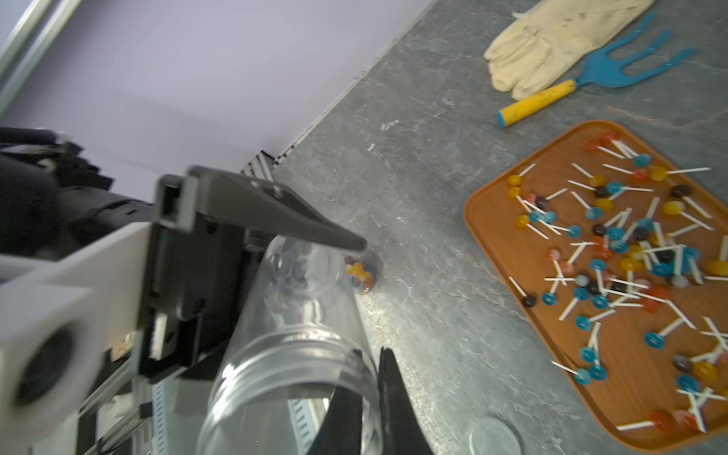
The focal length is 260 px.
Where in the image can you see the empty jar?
(284, 354)

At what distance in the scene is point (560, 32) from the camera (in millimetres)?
396

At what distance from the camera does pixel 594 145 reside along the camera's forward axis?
1.108 ft

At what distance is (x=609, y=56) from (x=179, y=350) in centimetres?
56.9

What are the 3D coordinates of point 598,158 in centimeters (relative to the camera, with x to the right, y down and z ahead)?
(30.5, -7.6, 33.3)

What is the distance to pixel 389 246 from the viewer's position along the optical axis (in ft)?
1.436

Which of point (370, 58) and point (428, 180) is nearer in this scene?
point (428, 180)

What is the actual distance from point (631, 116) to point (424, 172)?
10.80 inches

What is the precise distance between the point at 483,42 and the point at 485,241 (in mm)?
347

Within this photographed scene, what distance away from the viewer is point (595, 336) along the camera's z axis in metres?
0.288

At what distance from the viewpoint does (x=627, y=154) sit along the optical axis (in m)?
0.319

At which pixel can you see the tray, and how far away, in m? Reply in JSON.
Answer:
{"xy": [472, 212], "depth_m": 0.388}

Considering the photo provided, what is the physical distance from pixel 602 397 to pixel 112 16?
801 millimetres

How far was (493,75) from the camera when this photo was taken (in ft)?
1.406

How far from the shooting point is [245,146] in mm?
631

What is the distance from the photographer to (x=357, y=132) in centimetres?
54.3

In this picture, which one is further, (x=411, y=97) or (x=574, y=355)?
(x=411, y=97)

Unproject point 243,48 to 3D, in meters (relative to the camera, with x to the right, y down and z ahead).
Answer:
(-0.236, -0.310, 0.489)

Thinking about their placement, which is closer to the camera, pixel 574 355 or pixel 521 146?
pixel 574 355

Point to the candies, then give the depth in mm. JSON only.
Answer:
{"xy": [629, 264], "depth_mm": 290}
